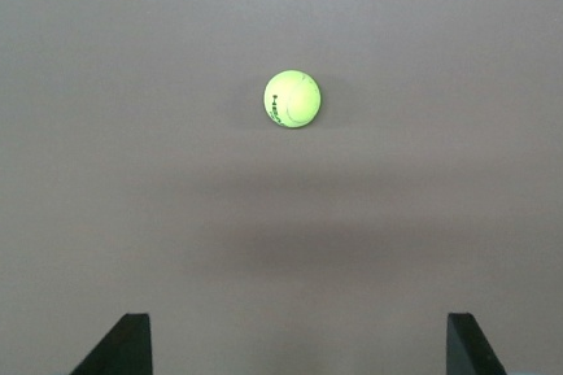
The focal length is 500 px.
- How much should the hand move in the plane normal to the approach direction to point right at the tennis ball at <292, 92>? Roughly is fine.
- The gripper should go 3 centimeters left and 7 centimeters up.
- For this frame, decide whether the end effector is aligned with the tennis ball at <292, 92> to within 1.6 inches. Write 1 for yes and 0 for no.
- 0
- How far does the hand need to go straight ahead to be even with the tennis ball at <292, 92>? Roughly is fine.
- Around 41 centimeters forward.
